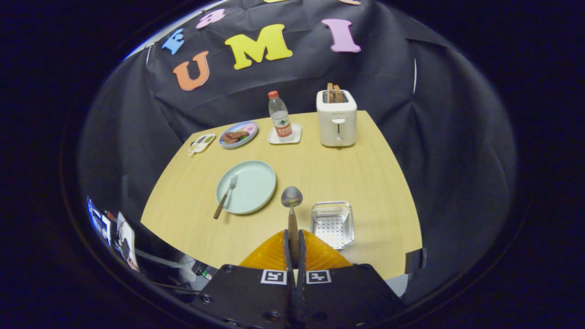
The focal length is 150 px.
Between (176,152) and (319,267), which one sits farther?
(176,152)

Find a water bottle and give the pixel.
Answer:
(280, 116)

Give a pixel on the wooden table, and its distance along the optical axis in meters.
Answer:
(347, 173), 0.417 meters

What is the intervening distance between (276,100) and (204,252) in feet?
1.90

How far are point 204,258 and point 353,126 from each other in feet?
2.11

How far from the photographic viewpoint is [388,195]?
33.5 centimetres

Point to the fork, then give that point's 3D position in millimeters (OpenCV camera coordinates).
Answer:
[226,195], at (-211, 97, 396)

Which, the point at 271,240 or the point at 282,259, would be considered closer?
the point at 282,259

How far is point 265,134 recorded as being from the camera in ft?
2.12

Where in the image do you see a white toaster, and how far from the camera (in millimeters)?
(337,118), 403 millimeters

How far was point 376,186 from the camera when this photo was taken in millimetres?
365

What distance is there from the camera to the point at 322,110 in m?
0.40

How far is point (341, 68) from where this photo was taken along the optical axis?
0.59m

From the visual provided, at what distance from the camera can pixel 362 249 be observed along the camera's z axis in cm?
24.7

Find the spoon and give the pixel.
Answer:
(291, 201)

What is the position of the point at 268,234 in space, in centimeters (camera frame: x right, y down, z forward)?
(-7.0, 18.7, 32.0)

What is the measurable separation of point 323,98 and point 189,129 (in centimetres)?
106.0

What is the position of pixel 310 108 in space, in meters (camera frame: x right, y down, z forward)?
(0.081, -0.402, 0.802)

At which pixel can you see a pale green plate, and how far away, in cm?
(252, 179), 45.7 cm

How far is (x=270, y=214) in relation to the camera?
36.2cm

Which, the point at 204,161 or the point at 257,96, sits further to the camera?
the point at 257,96

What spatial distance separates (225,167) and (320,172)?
365 mm

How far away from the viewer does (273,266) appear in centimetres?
7.1
